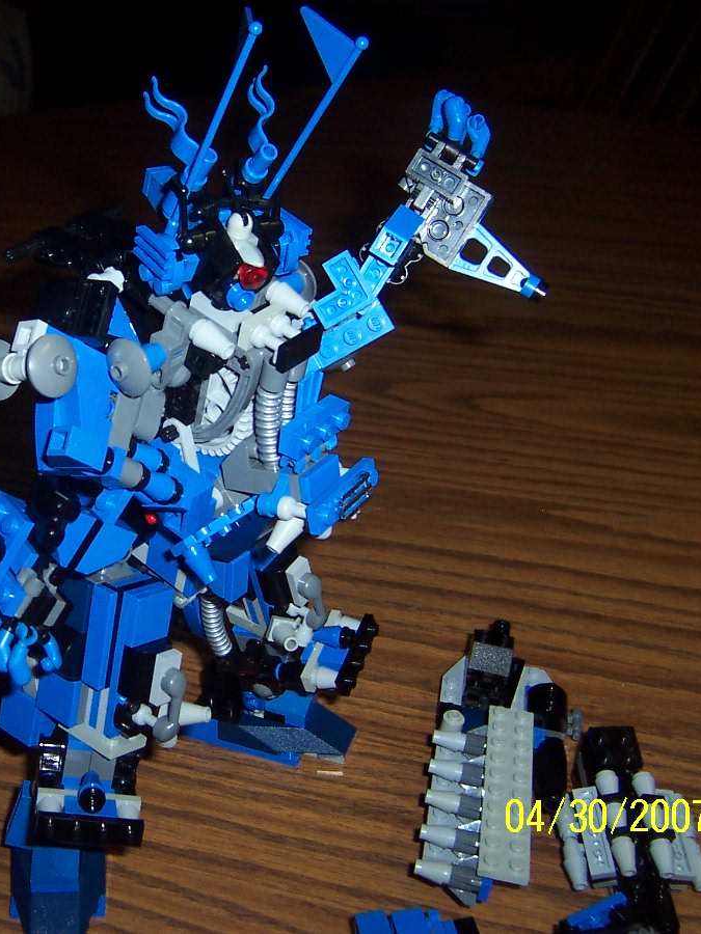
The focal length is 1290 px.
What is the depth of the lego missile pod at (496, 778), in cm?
48.4
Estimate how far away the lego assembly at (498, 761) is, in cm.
48.4
